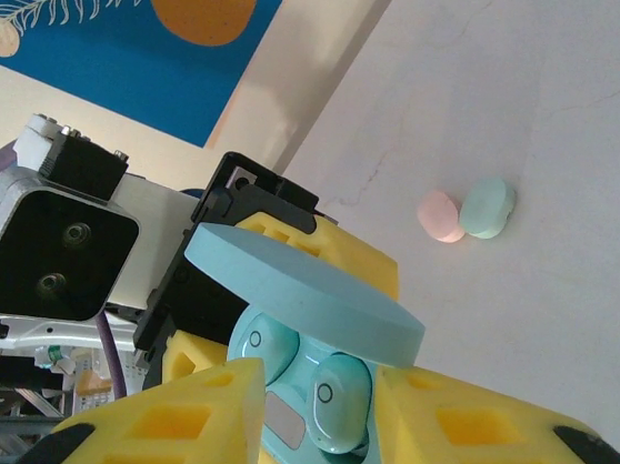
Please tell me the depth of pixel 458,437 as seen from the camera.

Roughly 7.1 cm

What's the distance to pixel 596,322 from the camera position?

Roughly 33.0 cm

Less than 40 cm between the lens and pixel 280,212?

Yes

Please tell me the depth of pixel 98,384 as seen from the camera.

Roughly 100.4 cm

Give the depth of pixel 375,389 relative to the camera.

Roughly 9.8 cm

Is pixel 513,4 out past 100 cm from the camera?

No

